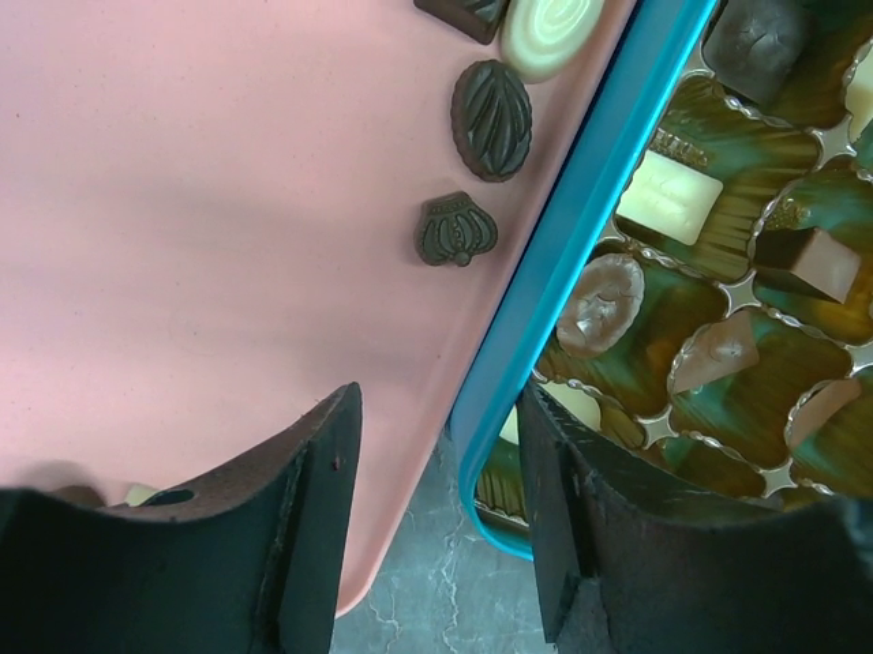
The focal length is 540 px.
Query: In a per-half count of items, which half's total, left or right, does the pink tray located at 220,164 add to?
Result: left
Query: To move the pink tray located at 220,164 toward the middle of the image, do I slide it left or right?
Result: right
